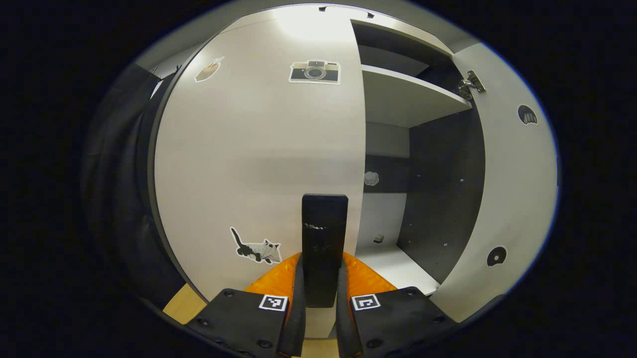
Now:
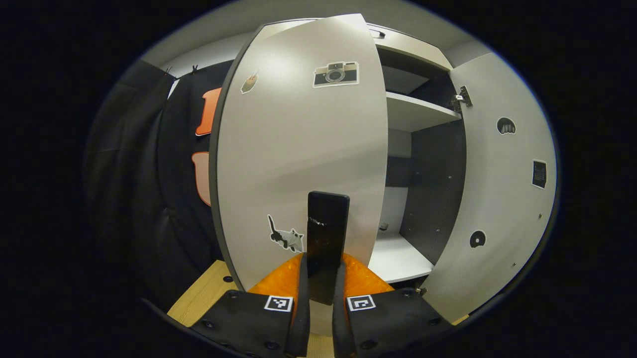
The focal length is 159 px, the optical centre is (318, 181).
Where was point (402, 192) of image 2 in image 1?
[400, 198]
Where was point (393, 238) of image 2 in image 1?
[390, 252]
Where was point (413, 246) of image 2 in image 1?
[414, 261]
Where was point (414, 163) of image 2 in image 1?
[413, 164]
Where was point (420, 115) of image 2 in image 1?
[424, 103]
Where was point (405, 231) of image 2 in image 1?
[404, 243]
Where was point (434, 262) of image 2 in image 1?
[440, 281]
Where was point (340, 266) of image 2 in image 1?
on the gripper
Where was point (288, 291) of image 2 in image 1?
on the gripper
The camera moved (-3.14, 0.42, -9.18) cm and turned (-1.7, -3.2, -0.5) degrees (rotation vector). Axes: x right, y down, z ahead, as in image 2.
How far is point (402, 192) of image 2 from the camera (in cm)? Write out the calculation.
In image 1: (400, 198)
Lens distortion: too large to triangulate
Depth by eye ≈ 51.5 cm
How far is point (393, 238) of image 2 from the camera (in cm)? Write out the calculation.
In image 1: (390, 252)
Lens distortion: too large to triangulate
Depth by eye ≈ 49.6 cm
